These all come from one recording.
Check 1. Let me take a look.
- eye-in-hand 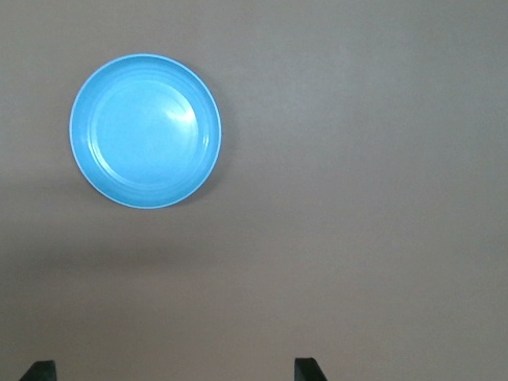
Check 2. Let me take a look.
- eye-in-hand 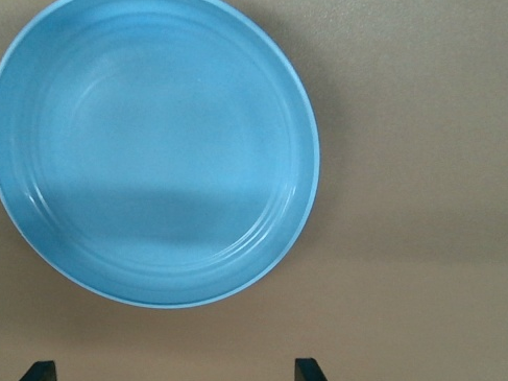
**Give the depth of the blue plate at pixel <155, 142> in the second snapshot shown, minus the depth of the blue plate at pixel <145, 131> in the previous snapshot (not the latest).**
-289 millimetres

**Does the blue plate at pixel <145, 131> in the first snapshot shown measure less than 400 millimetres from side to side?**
yes

